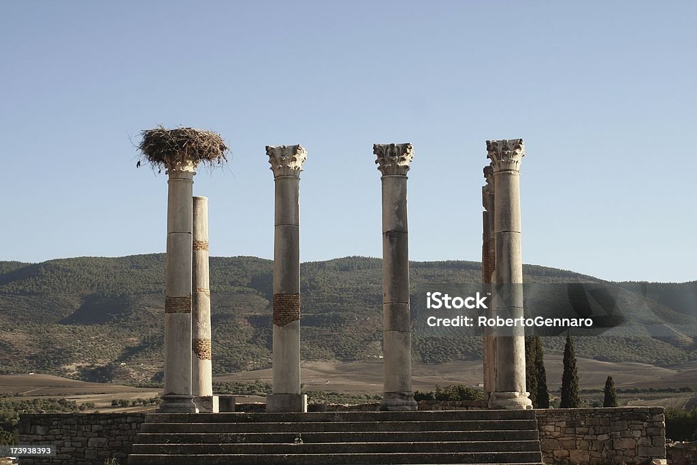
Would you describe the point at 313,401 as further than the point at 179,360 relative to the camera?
Yes

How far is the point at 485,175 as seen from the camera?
3694 centimetres

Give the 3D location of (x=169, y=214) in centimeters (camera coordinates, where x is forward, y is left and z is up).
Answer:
(3281, 548, 56)

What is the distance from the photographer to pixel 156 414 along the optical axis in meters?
30.8

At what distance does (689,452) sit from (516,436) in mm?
7892

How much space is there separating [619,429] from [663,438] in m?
1.27

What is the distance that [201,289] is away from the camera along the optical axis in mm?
36344

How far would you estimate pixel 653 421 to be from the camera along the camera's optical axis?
2995cm

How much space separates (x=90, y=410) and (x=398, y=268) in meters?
45.8

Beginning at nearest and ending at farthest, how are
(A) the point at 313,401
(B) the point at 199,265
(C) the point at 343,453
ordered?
(C) the point at 343,453, (B) the point at 199,265, (A) the point at 313,401

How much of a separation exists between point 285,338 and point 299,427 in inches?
130

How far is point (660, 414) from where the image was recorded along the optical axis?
30.0 meters

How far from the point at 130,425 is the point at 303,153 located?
378 inches

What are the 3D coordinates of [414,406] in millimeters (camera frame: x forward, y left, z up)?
(31000, -1903, -5050)

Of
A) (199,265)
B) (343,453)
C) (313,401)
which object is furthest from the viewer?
(313,401)

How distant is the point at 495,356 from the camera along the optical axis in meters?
32.8

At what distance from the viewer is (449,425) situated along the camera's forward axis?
29.3 meters

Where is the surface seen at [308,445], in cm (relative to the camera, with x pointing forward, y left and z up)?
(2869, 109, -571)

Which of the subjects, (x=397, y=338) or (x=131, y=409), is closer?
(x=397, y=338)

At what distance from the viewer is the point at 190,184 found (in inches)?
1304

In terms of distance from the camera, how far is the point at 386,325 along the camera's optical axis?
1242 inches

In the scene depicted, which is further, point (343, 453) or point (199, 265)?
point (199, 265)

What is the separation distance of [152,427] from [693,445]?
16773 millimetres
